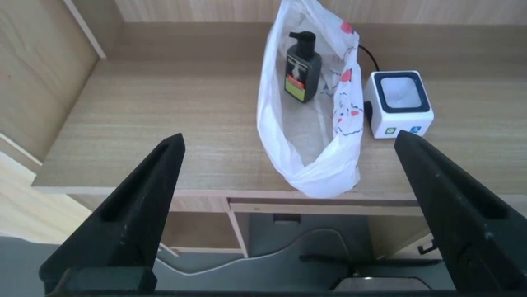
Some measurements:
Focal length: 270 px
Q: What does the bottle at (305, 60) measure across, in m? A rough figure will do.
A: approximately 0.06 metres
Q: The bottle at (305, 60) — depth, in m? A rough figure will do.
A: approximately 0.46 metres
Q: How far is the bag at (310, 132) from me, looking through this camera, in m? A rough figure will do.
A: approximately 0.50 metres
